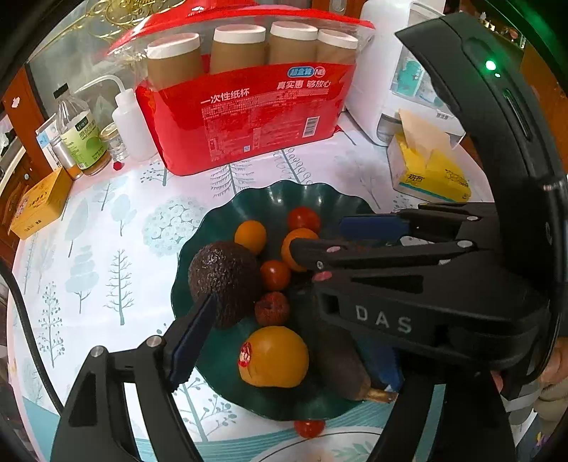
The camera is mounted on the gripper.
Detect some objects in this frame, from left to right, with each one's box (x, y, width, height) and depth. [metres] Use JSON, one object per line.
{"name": "white plastic squeeze bottle", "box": [77, 75, 81, 87], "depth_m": 0.239}
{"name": "dark green scalloped plate", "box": [171, 181, 201, 239], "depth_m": 0.240}
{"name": "dark avocado", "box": [188, 241, 74, 88], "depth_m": 0.160}
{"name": "orange fruit", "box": [234, 220, 33, 35], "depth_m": 0.205}
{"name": "orange fruit", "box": [237, 326, 72, 62], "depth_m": 0.136}
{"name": "orange cherry tomato", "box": [260, 260, 31, 32], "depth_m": 0.186}
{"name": "red cherry tomato", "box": [287, 206, 34, 27], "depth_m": 0.217}
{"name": "yellow tissue pack", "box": [387, 110, 84, 92], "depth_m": 0.248}

